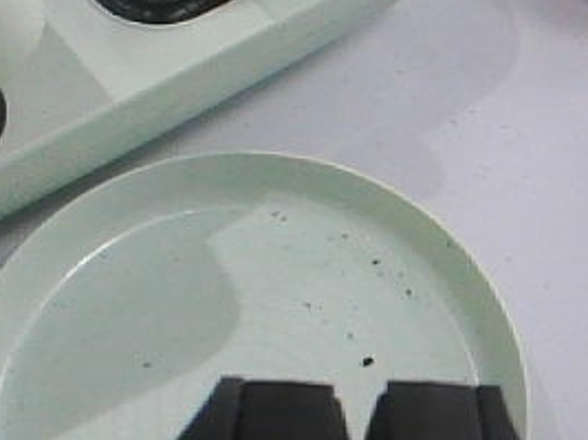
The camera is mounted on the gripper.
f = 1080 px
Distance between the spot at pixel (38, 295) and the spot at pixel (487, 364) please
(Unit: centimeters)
roughly 15.7cm
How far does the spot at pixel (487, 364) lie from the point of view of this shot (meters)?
Estimated at 0.376m.
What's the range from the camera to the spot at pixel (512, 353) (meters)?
Around 0.370m.
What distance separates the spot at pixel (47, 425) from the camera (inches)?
The spot at pixel (47, 425) sits about 14.1in away.
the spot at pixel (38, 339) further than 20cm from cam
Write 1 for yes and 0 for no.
1
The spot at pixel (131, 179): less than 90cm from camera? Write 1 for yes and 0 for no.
1
